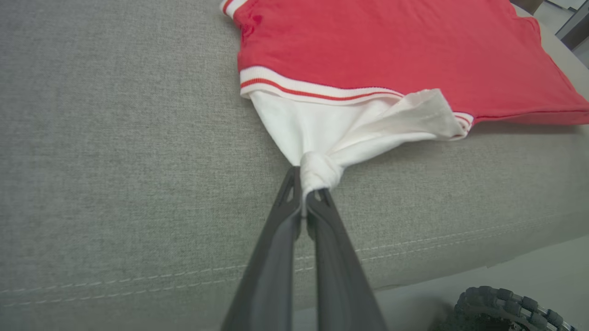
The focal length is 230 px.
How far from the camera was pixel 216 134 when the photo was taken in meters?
0.135

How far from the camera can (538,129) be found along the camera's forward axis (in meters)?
0.226

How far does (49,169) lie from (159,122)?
2.28 inches

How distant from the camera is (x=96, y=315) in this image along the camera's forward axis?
9.9cm

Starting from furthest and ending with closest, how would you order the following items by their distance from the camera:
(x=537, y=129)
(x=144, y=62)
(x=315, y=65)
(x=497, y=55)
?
(x=497, y=55)
(x=537, y=129)
(x=315, y=65)
(x=144, y=62)

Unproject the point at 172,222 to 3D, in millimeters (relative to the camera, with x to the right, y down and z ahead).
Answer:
(-63, 34, 115)

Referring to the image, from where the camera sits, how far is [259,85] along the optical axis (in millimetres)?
145

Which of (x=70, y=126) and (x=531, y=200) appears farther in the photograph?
(x=531, y=200)

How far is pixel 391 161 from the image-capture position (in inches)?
6.35

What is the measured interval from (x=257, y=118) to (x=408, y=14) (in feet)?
0.718

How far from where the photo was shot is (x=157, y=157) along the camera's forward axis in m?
0.123

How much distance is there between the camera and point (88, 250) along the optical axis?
0.102 metres

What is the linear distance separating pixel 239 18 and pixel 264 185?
0.125m

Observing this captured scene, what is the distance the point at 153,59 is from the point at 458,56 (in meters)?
0.287

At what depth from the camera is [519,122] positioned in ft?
0.711

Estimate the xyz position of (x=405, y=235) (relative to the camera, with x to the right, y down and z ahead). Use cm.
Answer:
(7.4, 5.2, 14.9)

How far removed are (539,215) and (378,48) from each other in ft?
0.706

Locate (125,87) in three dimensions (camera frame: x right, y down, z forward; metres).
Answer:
(-0.102, -0.042, 0.132)

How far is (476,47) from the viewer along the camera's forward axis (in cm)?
25.0

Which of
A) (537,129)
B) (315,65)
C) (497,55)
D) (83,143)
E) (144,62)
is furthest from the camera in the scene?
(497,55)

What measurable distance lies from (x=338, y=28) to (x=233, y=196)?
0.173m

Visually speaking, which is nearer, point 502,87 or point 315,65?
point 315,65
